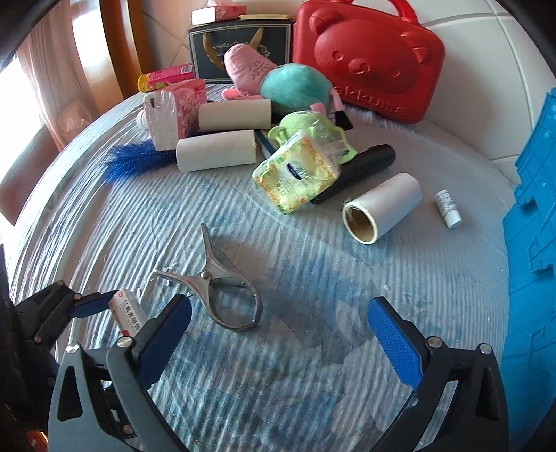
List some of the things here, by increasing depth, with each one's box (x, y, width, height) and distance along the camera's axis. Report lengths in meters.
blue brush: [367, 297, 61, 92]; 0.073 m
yellow tissue packet: [252, 130, 88, 85]; 0.194 m
plush toy: [268, 111, 89, 53]; 0.209 m
white cardboard roll: [342, 173, 80, 71]; 0.213 m
small white bottle: [436, 190, 26, 39]; 0.222 m
plush toy: [222, 44, 131, 86]; 0.237 m
white cardboard roll: [176, 130, 80, 43]; 0.241 m
black cylinder: [310, 144, 85, 60]; 0.245 m
white cardboard roll: [198, 99, 73, 33]; 0.255 m
blue brush: [103, 140, 74, 43]; 0.260 m

